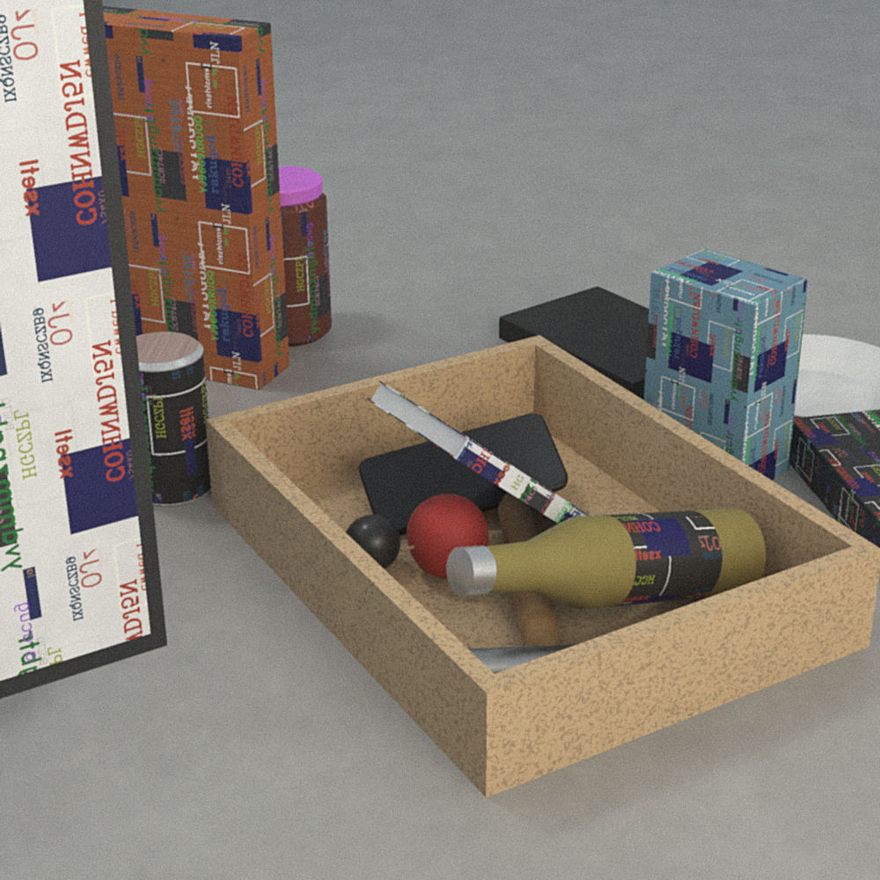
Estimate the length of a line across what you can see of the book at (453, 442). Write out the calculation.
Real size ~ 16.0 cm
Edge pixels: (376, 393), (569, 517)
Apparent size = sqrt((569 - 376)**2 + (517 - 393)**2) = 229 px
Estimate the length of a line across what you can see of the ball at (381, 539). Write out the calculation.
Real size ~ 3.7 cm
Edge pixels: (359, 518), (397, 554)
Apparent size = sqrt((397 - 359)**2 + (554 - 518)**2) = 52 px
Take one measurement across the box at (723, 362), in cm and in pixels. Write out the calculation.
Real size ~ 11.6 cm
Edge pixels: (647, 355), (798, 370)
Apparent size = sqrt((798 - 647)**2 + (370 - 355)**2) = 152 px
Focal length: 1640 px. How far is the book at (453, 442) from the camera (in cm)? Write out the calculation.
Depth = focal length * real size / apparent size = 1640 * 16.0 / 229 = 114.6 cm
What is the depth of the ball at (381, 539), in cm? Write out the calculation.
Depth = focal length * real size / apparent size = 1640 * 3.7 / 52 = 116.7 cm
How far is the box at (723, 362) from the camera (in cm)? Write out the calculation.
Depth = focal length * real size / apparent size = 1640 * 11.6 / 152 = 125.2 cm
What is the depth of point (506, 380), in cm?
134.7
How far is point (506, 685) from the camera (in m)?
0.929
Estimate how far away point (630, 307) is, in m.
1.548
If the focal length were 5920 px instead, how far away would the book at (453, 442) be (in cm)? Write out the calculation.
Depth = focal length * real size / apparent size = 5920 * 16.0 / 229 = 413.6 cm
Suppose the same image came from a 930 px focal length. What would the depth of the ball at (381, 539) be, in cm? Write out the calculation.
Depth = focal length * real size / apparent size = 930 * 3.7 / 52 = 66.2 cm
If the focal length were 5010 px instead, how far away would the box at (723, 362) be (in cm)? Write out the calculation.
Depth = focal length * real size / apparent size = 5010 * 11.6 / 152 = 382.3 cm
